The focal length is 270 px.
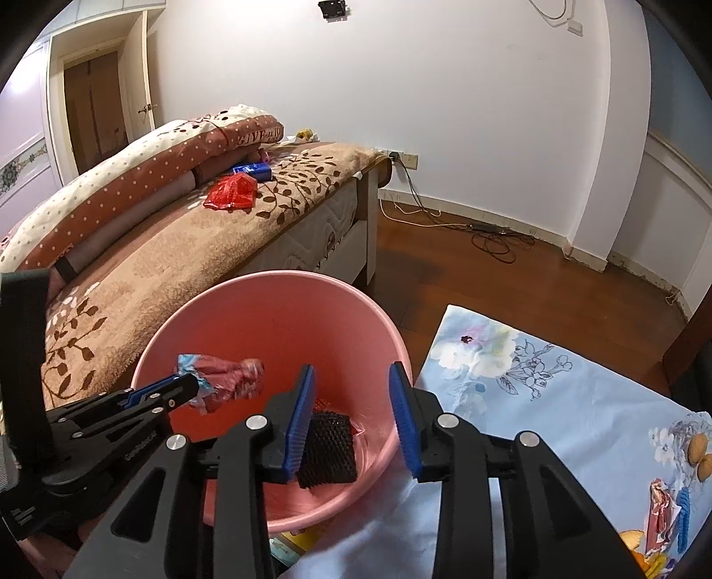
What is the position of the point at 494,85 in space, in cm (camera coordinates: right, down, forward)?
(70.9, -109.6, 92.2)

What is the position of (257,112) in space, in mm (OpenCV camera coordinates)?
(-257, -507, 571)

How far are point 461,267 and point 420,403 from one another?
1.165m

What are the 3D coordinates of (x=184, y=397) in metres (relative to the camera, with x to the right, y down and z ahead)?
(-0.119, 0.067, 0.157)

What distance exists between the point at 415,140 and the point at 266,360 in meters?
1.477

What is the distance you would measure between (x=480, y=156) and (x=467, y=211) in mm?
341

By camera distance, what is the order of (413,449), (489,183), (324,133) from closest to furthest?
(413,449) < (489,183) < (324,133)

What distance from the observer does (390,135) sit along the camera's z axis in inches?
53.52

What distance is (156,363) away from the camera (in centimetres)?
19.4

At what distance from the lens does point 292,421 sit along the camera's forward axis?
0.080 m

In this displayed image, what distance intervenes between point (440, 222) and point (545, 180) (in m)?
0.682

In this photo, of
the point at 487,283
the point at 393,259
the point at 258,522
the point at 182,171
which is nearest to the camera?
the point at 258,522

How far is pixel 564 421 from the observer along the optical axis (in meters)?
0.168

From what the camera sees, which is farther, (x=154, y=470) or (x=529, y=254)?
(x=529, y=254)

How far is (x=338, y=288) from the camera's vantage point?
241 millimetres

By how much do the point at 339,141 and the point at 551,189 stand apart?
1.288 m

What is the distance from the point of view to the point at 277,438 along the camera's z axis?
0.239 feet

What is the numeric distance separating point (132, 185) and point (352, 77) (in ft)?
4.648

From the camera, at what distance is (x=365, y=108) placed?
1290 millimetres

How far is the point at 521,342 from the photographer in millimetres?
222

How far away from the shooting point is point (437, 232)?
1.358 meters

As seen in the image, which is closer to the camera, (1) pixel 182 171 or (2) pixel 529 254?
(1) pixel 182 171

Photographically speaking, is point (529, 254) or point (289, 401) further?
point (529, 254)
